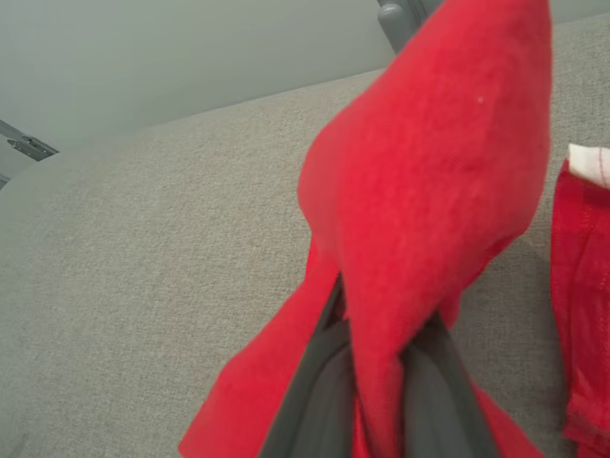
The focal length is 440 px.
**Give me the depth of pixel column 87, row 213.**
Approximately 49.1 cm

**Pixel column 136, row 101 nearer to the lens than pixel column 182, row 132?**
No

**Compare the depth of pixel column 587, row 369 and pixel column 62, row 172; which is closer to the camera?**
Pixel column 587, row 369

